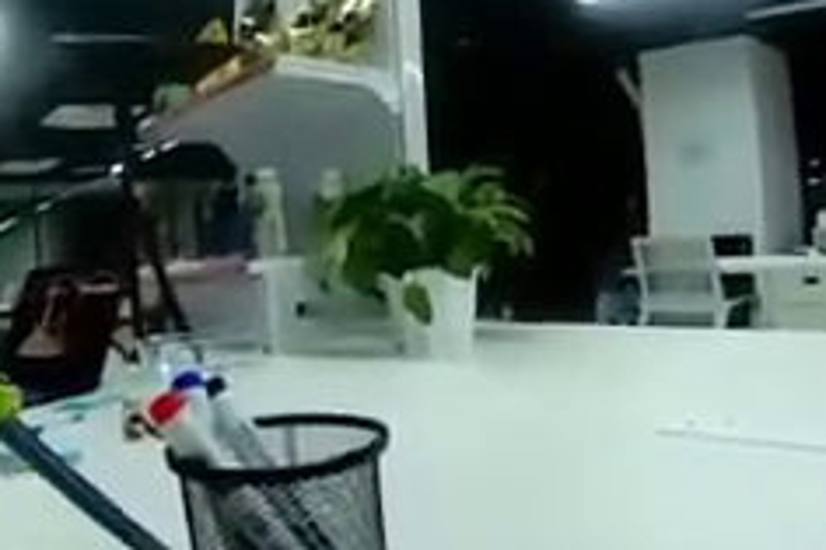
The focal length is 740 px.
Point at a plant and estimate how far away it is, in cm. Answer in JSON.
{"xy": [404, 225], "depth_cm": 111.8}
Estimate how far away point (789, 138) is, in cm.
605.0
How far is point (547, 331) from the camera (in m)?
1.404
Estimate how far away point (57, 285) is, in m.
1.108
